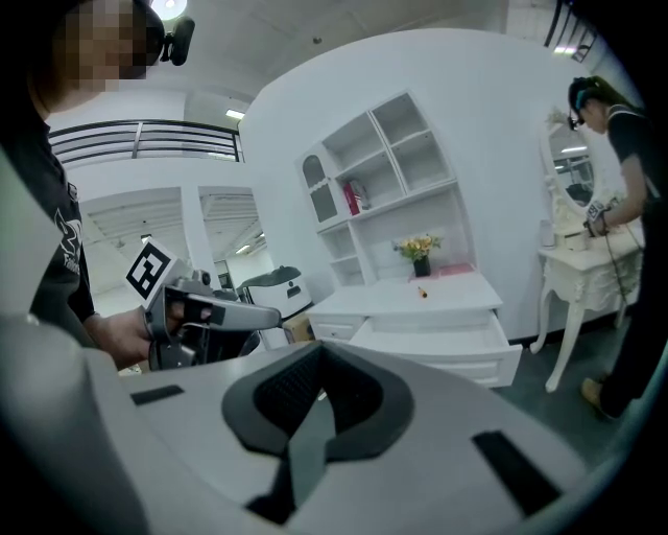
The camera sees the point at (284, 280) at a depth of 5 ft.
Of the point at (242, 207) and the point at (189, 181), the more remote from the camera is the point at (242, 207).
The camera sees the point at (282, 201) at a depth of 6 ft.
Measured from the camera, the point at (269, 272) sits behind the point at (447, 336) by 3 ft.
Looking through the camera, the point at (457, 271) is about 3 ft away.
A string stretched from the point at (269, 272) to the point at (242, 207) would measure 7 ft.
